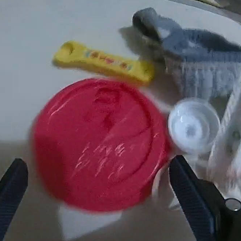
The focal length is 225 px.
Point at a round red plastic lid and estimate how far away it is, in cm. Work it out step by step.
Location: (98, 142)
Edge pixels: (66, 204), (131, 85)
Size in the image = √((131 − 66)² + (204 − 85)²) = 136 px
True size ≈ 8.2 cm
Distance from the camera = focal length × true size ÷ size in the image = 225 × 8.2 ÷ 136 = 13.6 cm
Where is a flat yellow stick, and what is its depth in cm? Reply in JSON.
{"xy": [102, 62], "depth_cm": 15.7}
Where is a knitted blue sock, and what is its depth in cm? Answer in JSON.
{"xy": [200, 58], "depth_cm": 11.9}
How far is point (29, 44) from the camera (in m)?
0.188
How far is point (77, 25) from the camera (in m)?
0.189
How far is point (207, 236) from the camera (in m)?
0.064
